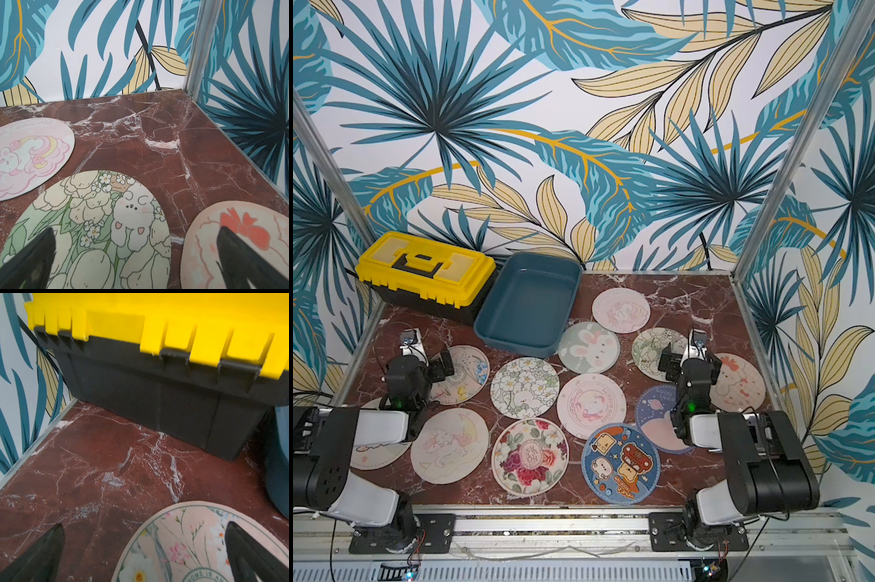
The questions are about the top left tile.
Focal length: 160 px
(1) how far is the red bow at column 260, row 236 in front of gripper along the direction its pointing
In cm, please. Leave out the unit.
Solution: 6.2
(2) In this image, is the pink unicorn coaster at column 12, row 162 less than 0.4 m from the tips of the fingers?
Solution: yes
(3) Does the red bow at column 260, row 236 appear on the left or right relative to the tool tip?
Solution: right
